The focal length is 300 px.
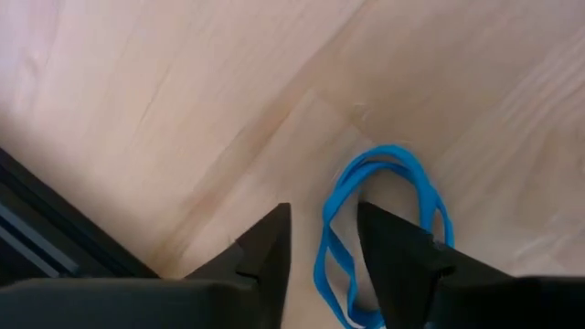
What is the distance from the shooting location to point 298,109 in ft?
0.337

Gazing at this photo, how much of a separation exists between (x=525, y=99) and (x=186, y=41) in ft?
0.361

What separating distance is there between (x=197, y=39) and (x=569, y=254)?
14.5cm

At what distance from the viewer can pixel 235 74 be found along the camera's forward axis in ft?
0.342

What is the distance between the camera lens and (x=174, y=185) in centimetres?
12.6

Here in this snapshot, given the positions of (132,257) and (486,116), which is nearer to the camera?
(486,116)

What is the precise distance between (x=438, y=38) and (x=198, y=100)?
83mm

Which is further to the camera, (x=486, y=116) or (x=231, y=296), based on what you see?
(x=486, y=116)

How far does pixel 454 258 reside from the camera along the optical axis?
0.213 ft

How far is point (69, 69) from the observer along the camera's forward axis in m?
0.120

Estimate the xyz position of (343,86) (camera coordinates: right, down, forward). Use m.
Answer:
(0.016, -0.027, 0.097)

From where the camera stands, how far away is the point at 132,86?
11.5 cm

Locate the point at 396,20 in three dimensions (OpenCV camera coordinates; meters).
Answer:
(0.030, -0.044, 0.087)

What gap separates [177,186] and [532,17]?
5.21 inches

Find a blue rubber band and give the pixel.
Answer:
[427, 198]

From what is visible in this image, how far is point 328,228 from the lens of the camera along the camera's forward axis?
0.366ft

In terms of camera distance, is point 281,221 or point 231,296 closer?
point 231,296

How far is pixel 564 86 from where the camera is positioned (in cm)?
8.3
